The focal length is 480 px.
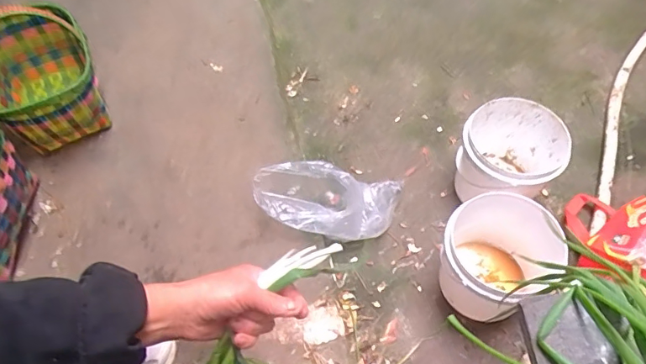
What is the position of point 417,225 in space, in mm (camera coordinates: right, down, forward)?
(211, 98, 1061)

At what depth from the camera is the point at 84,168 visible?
3.724 ft

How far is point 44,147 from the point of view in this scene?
110.7cm

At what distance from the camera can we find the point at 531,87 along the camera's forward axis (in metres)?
1.262

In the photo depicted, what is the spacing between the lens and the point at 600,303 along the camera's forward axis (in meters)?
0.530

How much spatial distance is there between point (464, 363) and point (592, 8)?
3.654 ft

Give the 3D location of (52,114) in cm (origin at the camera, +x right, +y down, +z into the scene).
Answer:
(-57.0, -14.1, 101.3)

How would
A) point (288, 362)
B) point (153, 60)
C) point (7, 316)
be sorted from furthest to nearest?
point (153, 60)
point (288, 362)
point (7, 316)

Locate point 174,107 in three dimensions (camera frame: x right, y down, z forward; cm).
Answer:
(-36.0, -18.0, 116.1)

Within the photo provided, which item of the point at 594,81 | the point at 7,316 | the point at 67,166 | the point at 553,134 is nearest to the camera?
the point at 7,316

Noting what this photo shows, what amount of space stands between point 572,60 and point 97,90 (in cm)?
121.6

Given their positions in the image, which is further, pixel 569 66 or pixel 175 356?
pixel 569 66

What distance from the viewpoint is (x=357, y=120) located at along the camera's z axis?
1.254m

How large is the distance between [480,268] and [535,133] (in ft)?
1.056

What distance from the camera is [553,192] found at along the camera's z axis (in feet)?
3.605

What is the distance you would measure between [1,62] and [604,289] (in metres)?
1.321

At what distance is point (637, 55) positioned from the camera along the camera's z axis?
4.240 feet

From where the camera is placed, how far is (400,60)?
4.442 feet

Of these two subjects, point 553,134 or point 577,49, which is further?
point 577,49

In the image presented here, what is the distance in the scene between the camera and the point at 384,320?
0.952m

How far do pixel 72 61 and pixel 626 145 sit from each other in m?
1.414

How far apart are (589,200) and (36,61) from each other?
1371mm
